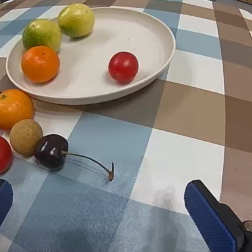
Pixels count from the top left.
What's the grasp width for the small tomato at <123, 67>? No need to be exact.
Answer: 0.03 m
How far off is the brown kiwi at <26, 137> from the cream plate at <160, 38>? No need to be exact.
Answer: 0.19 m
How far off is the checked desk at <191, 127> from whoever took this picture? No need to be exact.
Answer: 0.17 m
